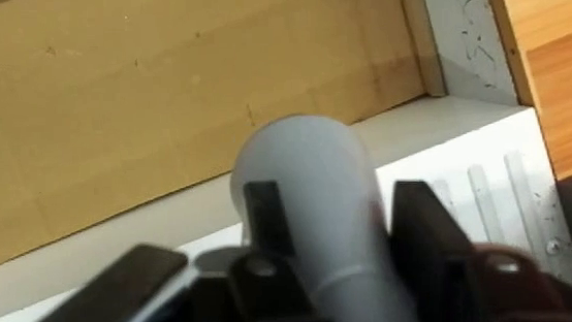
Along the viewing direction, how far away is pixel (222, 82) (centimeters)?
Roughly 42.3 cm from the viewpoint.
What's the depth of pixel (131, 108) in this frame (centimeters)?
Its depth is about 41.5 cm.
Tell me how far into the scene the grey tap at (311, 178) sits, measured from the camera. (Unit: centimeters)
That's 16.3 cm.
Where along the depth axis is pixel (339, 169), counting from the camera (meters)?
0.166 m from the camera.
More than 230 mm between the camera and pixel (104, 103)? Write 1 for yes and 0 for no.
1
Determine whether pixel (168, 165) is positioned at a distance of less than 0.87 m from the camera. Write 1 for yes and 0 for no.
1
